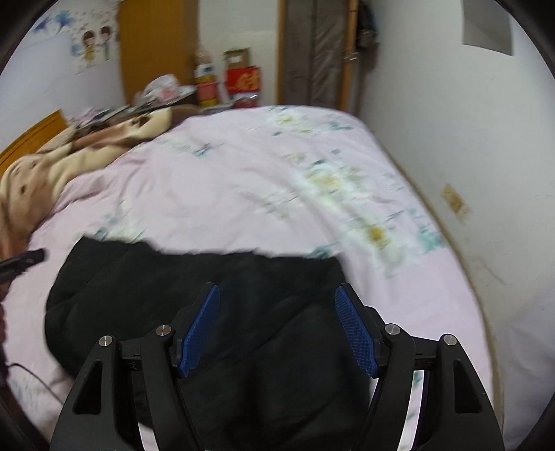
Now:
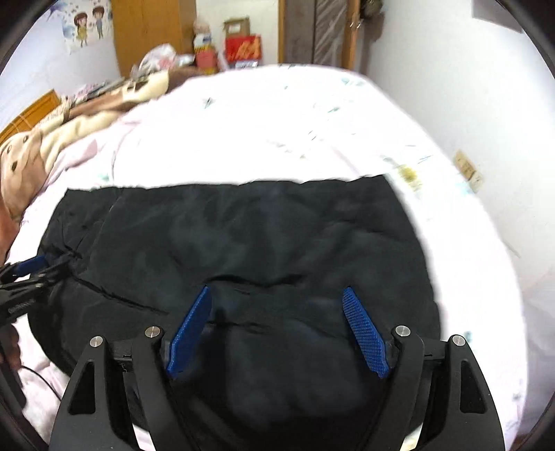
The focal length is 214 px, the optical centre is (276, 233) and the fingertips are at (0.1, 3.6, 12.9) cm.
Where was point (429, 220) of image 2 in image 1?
[389, 277]
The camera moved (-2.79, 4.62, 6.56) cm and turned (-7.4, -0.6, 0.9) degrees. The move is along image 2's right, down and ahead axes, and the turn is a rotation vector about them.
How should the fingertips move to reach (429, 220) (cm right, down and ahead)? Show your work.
Match in image 1: (389, 277)
Lens distortion: too large to triangulate
Estimated depth ≈ 24.1 cm
Right of the camera ≈ 21.2 cm
Down from the camera ≈ -1.8 cm
From the fingertips = (right, down, depth) - fingertips = (21.2, -1.8, 24.1) - (0.1, 3.6, 12.9) = (21.1, -5.4, 11.2) cm
If I closed now, would that point be between the fingertips? no
